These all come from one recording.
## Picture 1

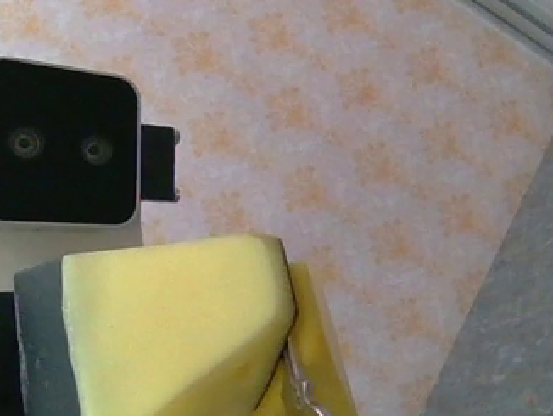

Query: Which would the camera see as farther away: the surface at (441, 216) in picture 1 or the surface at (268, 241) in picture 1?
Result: The surface at (441, 216) in picture 1.
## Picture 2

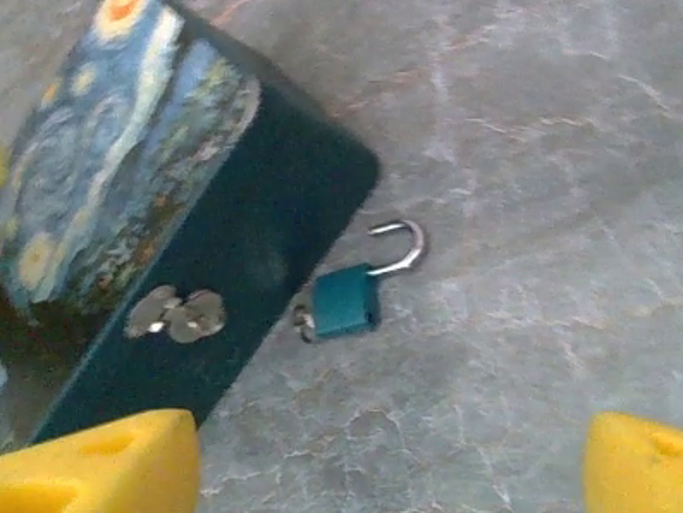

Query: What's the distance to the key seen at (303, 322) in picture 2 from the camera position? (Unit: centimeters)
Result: 27.6 centimetres.
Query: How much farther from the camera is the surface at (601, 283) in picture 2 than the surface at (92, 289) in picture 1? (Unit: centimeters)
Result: 10.3 centimetres.
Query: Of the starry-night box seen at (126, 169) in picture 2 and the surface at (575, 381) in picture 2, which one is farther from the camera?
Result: The starry-night box seen at (126, 169) in picture 2.
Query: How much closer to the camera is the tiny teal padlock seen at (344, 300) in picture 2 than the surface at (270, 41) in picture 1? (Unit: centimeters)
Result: 53.2 centimetres.
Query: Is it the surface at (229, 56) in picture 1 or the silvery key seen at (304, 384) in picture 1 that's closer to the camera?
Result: The silvery key seen at (304, 384) in picture 1.
